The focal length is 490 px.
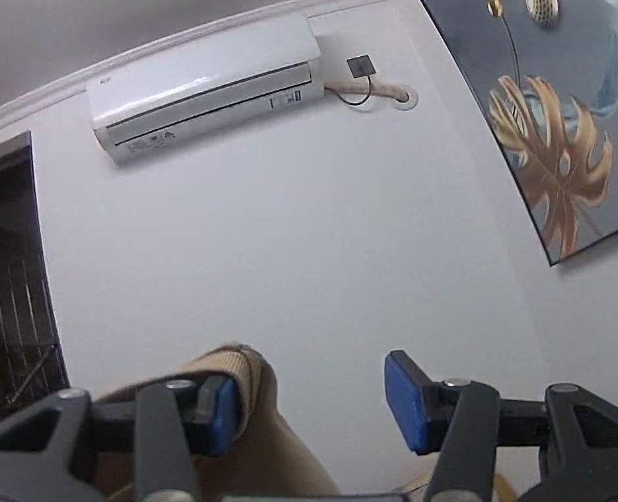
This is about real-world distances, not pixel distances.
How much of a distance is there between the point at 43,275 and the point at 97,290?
335 mm

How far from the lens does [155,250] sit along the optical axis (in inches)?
63.74

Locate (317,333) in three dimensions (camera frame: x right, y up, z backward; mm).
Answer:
(27, -259, -1530)

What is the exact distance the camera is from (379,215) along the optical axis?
5.288ft

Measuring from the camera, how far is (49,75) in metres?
1.688

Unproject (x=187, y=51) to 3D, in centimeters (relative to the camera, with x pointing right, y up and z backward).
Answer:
(-42.0, 68.4, -155.0)

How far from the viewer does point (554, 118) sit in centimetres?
99.9

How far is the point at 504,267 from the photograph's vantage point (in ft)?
5.075

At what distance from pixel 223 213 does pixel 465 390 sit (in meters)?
1.587

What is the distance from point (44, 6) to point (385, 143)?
129.1cm

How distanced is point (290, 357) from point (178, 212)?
62.3 centimetres

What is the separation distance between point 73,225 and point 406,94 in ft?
4.305

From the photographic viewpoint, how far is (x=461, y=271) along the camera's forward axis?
1551 mm

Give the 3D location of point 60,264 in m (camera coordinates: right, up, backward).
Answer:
(-0.905, -0.052, -1.622)

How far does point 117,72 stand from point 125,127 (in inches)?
8.25

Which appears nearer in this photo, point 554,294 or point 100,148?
point 554,294

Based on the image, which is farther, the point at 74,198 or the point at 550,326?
the point at 74,198

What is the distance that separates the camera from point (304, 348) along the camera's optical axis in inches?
59.86

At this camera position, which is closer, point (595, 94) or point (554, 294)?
point (595, 94)

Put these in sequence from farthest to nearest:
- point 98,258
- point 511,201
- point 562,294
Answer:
point 98,258
point 511,201
point 562,294

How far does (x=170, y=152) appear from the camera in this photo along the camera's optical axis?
1.699 metres

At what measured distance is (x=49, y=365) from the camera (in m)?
1.639

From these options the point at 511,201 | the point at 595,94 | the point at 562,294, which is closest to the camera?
the point at 595,94
